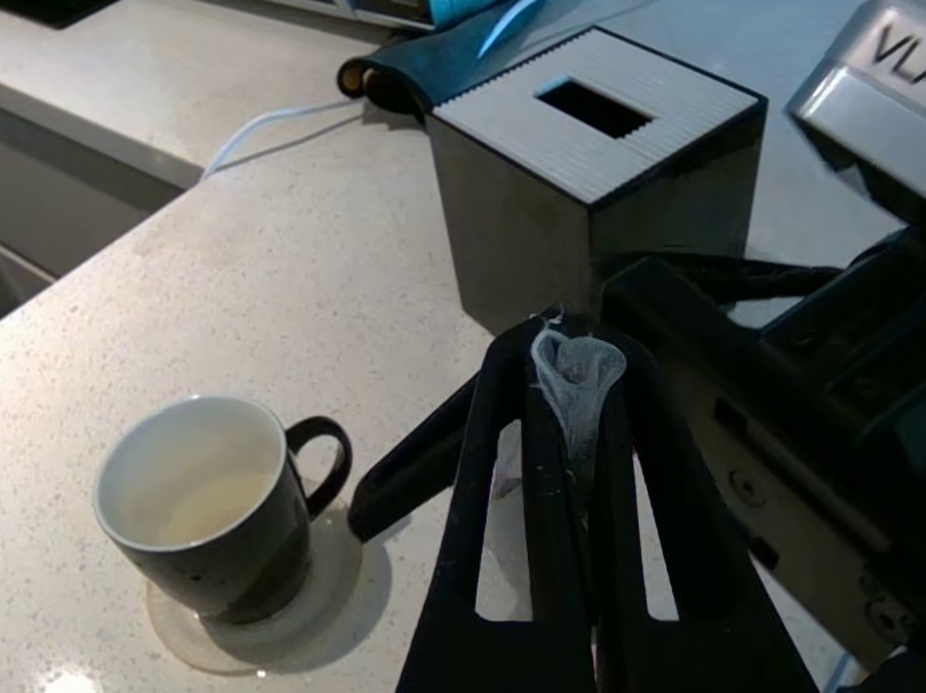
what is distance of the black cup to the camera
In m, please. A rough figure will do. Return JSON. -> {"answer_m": 0.41}
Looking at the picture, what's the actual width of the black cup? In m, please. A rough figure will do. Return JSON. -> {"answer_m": 0.10}
